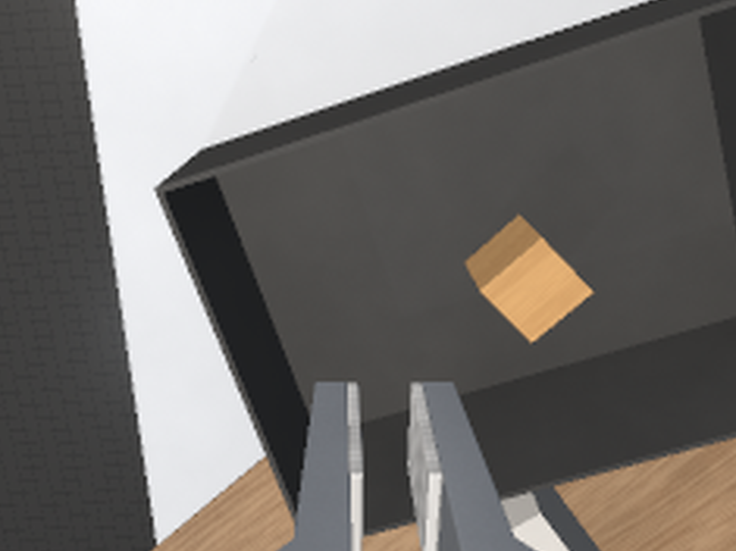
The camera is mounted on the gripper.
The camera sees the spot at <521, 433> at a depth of 249 mm.
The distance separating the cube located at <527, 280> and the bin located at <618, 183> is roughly 59 mm.
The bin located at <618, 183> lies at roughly 248 mm from the camera.
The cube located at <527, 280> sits 230 mm from the camera.
